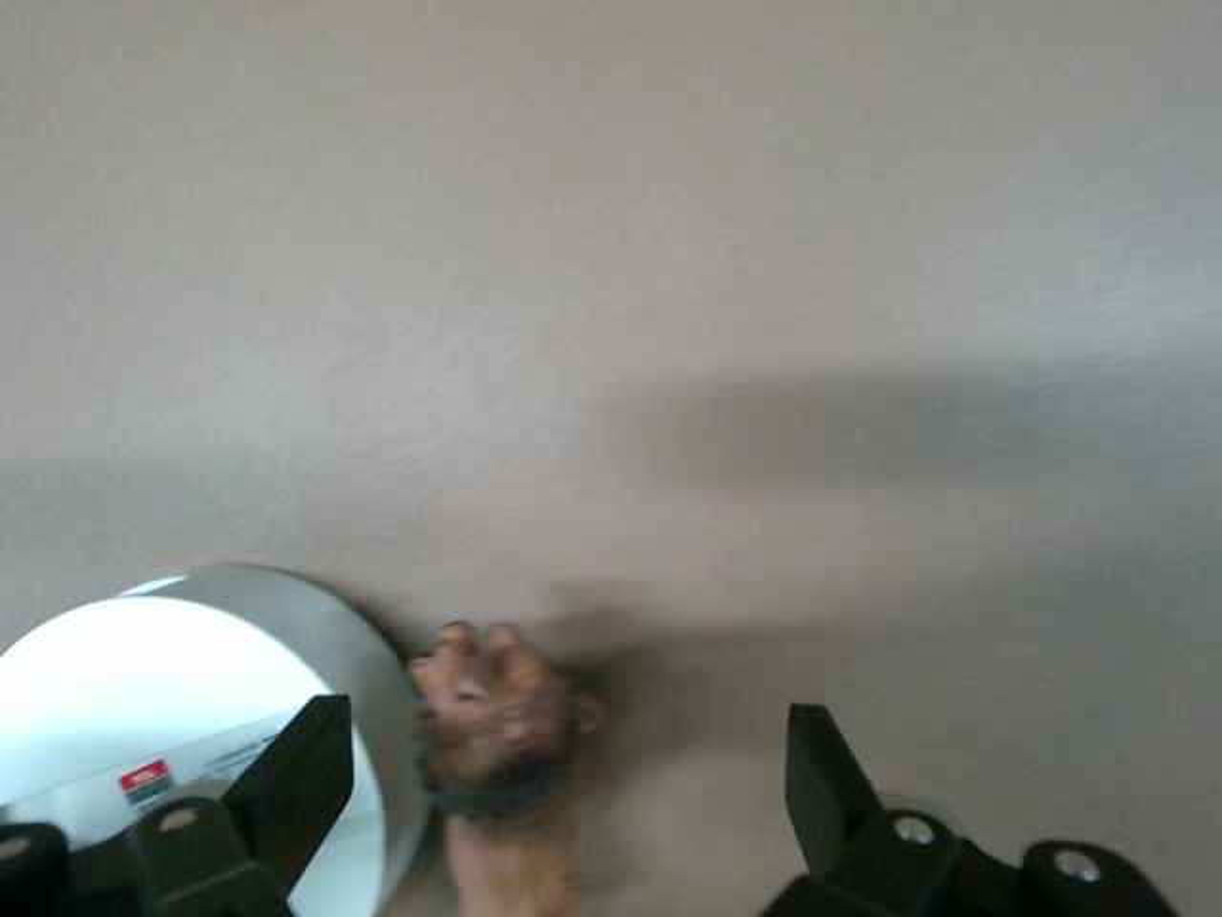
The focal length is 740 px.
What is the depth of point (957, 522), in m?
0.196
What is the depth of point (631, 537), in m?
0.203
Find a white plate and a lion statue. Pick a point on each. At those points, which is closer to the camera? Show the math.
White plate: at (212, 707), depth: about 18.4 cm
Lion statue: at (499, 736), depth: about 14.3 cm
Compare the depths: 14.3 < 18.4
Closer to the camera: lion statue
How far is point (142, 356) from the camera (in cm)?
20.9
